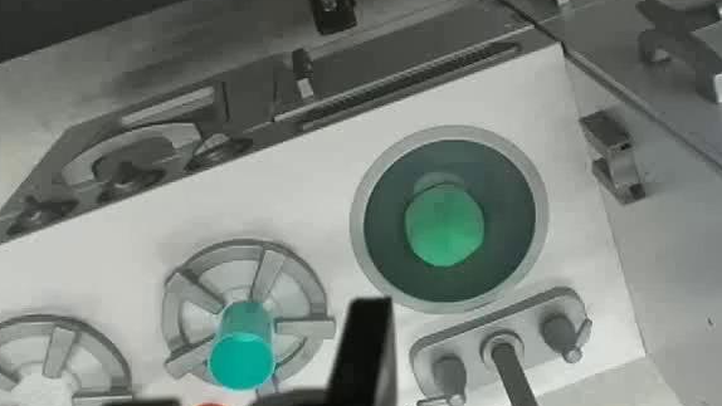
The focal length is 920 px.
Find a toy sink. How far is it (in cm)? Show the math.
Location: (507, 260)
Endpoints: (350, 219), (546, 219)
Span in the image = 546 - 350 = 196 px
True span: about 15.9 cm
Distance = focal length * true span / span in the image = 920 * 15.9 / 196 = 74.6 cm
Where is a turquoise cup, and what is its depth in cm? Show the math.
Location: (240, 351)
Endpoints: (211, 345), (273, 345)
Span in the image = 273 - 211 = 62 px
True span: about 4.4 cm
Distance = focal length * true span / span in the image = 920 * 4.4 / 62 = 65.3 cm
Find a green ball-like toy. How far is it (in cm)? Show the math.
Location: (443, 225)
Endpoints: (444, 182), (444, 268)
Span in the image = 268 - 182 = 86 px
True span: about 7.3 cm
Distance = focal length * true span / span in the image = 920 * 7.3 / 86 = 78.1 cm
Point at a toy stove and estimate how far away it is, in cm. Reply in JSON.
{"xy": [58, 351], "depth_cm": 71.3}
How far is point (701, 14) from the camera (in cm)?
67.1
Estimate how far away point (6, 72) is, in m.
1.05
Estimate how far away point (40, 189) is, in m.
0.78
